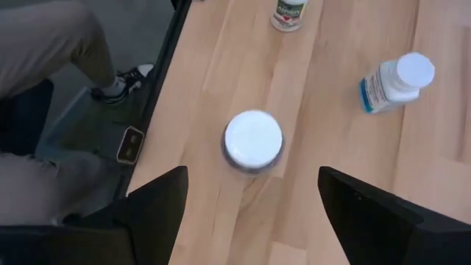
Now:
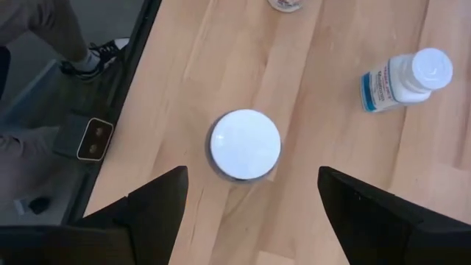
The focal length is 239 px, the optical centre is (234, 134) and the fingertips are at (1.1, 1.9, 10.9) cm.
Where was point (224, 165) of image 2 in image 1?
[237, 162]
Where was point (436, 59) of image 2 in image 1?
[417, 61]
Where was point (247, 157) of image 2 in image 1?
[254, 150]
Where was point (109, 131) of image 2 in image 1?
[141, 138]
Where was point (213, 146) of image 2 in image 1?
[228, 144]
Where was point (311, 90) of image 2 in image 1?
[314, 97]
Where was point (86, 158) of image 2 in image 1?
[124, 161]
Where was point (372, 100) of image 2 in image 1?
[368, 102]
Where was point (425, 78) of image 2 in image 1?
[409, 79]
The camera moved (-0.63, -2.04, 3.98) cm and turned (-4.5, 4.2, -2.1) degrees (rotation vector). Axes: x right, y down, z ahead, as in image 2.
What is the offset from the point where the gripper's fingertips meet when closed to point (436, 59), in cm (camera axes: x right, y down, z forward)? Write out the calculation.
Match in image 1: (417, 61)
Lens distortion: small
With the camera's turn undone = (417, 61) rotated by (4.5, -4.2, 2.1) degrees = (398, 51)
Parallax in x = 398 − 436 = -38 px
Pixels from centre = 398 − 234 = 164 px
Depth = (focal length × move right − pixels from centre × move ahead) ÷ parallax = (239 × (-0.63) − 164 × 3.98) ÷ (-38) = (-150.57 − 652.72) ÷ (-38) = -803.29 ÷ (-38) = 21.1 cm
Right of the camera ≈ 18.1 cm
Down from the camera ≈ -6.7 cm
Offset = (right, down, depth) − fingertips = (18.1, -6.7, 21.1) − (1.1, 1.9, 10.9) = (17.0, -8.6, 10.2) cm
Would the fingertips close on that exact spot? no
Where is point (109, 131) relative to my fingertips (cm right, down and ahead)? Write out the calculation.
Match in image 1: (141, 138)
Lens distortion: small
With the camera's turn undone = (141, 138) rotated by (4.5, -4.2, 2.1) degrees = (120, 115)
Parallax in y = 115 − 131 = -16 px
Pixels from centre = 115 − 134 = -19 px
Depth = (focal length × move down − pixels from centre × move ahead) ÷ parallax = (239 × (-2.04) − (-19) × 3.98) ÷ (-16) = (-487.56 − (-75.62)) ÷ (-16) = -411.94 ÷ (-16) = 25.7 cm
Right of the camera = (x − centre x) × depth ÷ focal length = (109 − 234) × 25.7 ÷ 239 = -13.4 cm
Down from the camera = (y − centre y) × depth ÷ focal length = (131 − 134) × 25.7 ÷ 239 = -0.3 cm
Offset = (right, down, depth) − fingertips = (-13.4, -0.3, 25.7) − (1.1, 1.9, 10.9) = (-14.5, -2.2, 14.8) cm
Would the fingertips close on that exact spot? no
